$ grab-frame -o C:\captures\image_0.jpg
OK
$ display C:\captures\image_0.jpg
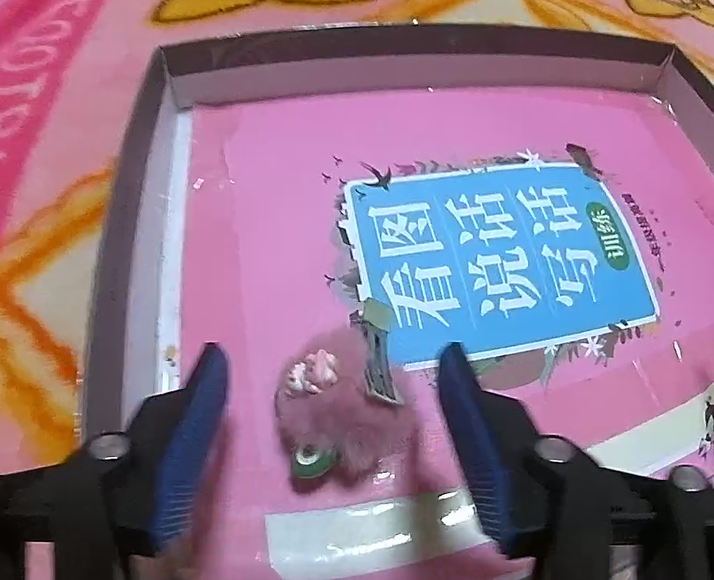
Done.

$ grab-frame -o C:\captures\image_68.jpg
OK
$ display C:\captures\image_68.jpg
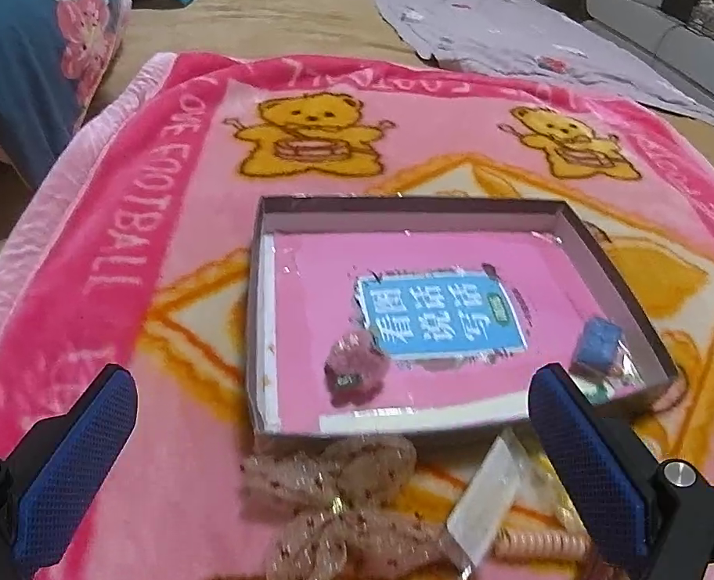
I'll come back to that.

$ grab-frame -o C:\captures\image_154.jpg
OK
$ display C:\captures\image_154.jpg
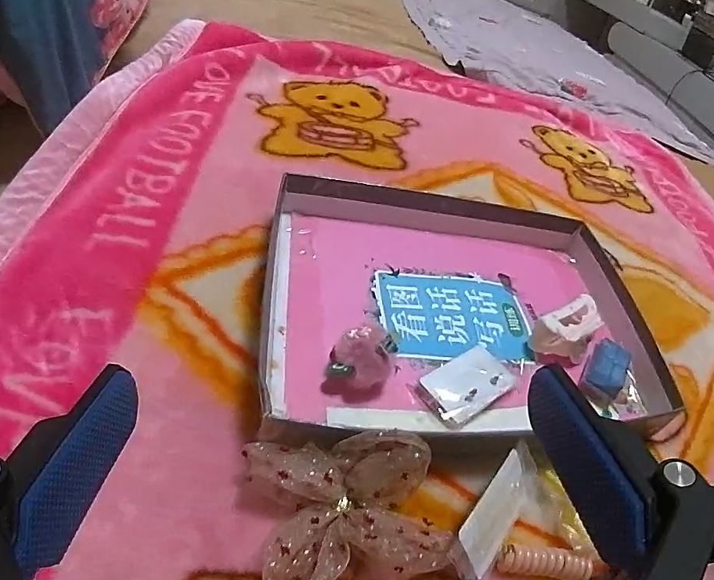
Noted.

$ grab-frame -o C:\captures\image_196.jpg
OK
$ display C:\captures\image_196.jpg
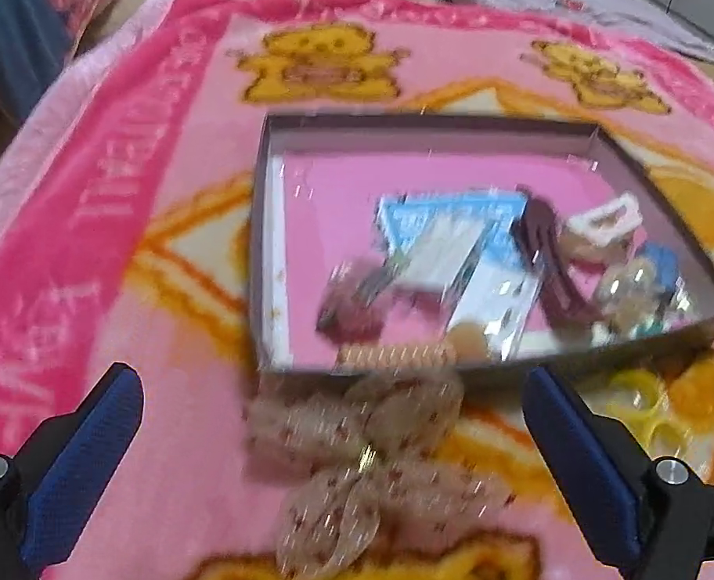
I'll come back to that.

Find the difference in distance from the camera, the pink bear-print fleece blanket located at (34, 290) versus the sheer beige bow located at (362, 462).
7.1 centimetres.
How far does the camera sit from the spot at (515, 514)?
19.7 centimetres.
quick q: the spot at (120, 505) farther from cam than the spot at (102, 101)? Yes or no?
No.
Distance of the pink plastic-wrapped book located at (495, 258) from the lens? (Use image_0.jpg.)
18.1 centimetres.
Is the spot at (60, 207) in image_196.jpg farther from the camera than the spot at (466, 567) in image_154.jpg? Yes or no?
Yes.
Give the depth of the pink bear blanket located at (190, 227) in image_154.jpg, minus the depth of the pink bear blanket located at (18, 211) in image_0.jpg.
18.4 centimetres.
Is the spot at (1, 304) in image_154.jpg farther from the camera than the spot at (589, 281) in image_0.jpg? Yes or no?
Yes.
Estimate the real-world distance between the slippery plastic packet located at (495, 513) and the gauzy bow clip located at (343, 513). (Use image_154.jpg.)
8.0 centimetres.
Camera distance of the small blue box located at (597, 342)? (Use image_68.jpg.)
33.5 centimetres.
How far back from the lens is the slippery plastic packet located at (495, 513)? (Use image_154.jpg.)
23.0 centimetres.
